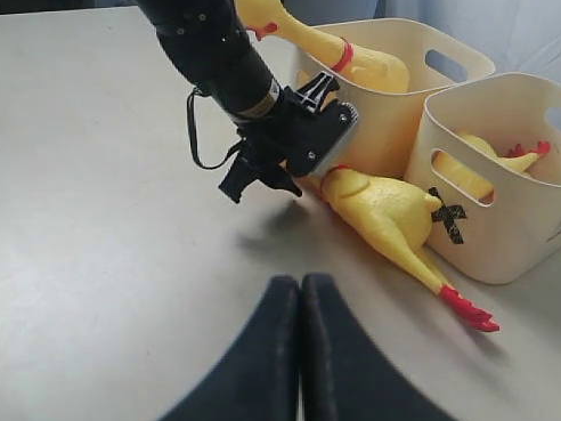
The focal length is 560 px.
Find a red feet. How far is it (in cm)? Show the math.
Position in the image: (473, 315)
Endpoints: (439, 292), (497, 331)
Size in the image = sqrt((497 - 439)**2 + (331 - 292)**2) = 70 px
Real size ~ 6.4 cm
Distance from the camera = focal length * real size / size in the image = 560 * 6.4 / 70 = 51.2 cm
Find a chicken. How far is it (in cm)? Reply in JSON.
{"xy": [389, 211], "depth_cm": 54.4}
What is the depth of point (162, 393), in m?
0.429
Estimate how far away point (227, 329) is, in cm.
48.5
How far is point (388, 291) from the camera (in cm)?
55.3
